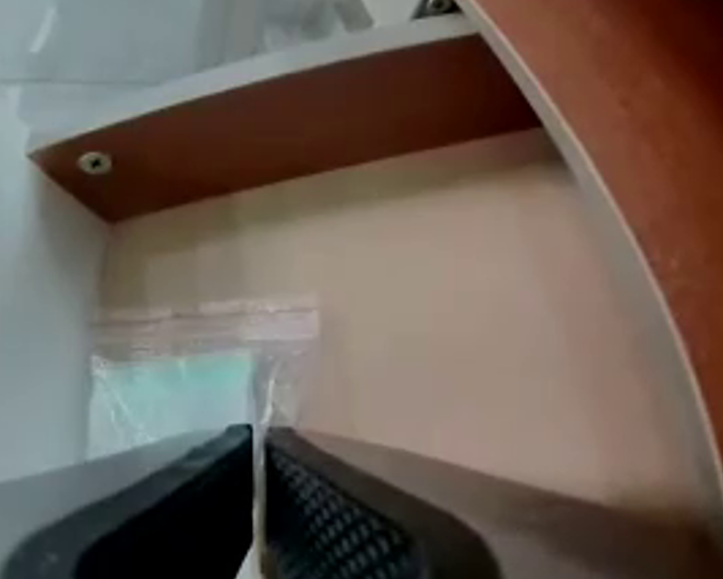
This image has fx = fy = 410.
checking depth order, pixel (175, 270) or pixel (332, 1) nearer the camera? Pretty sure it's pixel (175, 270).
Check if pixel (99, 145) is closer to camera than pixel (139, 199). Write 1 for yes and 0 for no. 1
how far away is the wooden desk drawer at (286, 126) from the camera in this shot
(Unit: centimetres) The camera is 12.8 centimetres from the wooden desk drawer at (286, 126).
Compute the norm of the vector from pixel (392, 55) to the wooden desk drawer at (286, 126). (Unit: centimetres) Approximately 4.2 centimetres.
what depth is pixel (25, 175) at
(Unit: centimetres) The camera is 10.7 centimetres from pixel (25, 175).
